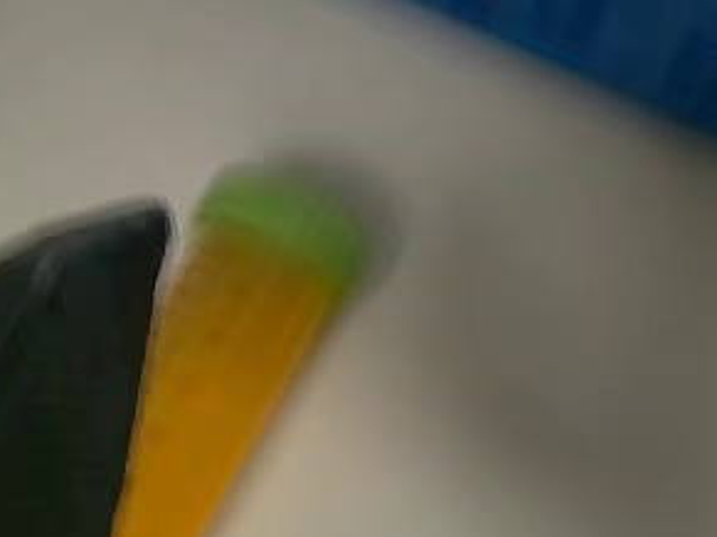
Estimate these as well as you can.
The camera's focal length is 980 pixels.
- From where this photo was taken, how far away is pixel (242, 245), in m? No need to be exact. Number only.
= 0.18
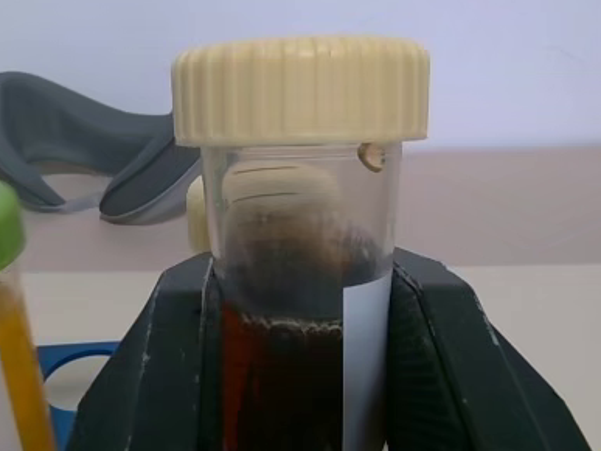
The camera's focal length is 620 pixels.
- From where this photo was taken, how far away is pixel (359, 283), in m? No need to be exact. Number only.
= 0.08
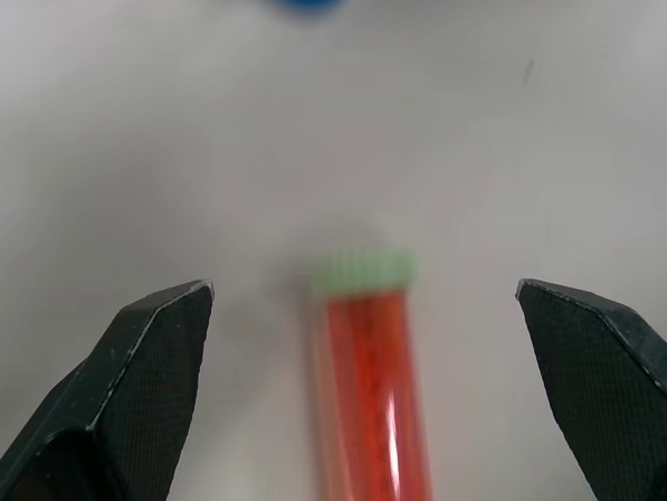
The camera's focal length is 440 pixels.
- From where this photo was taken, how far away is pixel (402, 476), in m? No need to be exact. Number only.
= 0.13
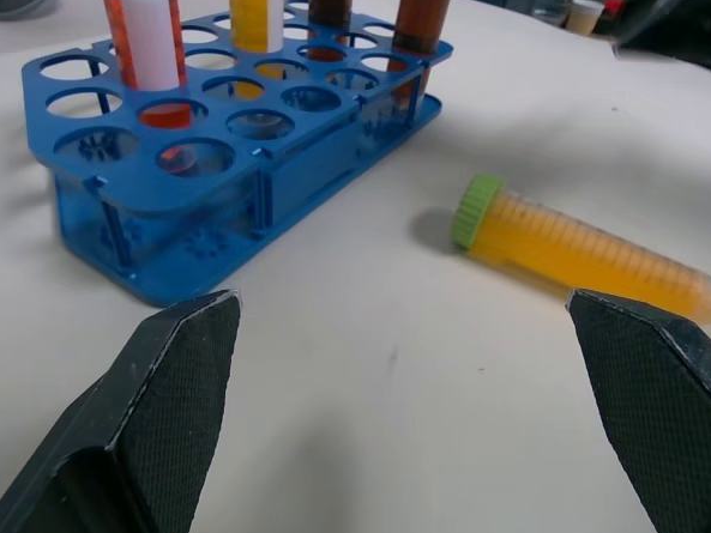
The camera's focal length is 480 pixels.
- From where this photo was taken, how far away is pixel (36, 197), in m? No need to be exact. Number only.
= 0.21
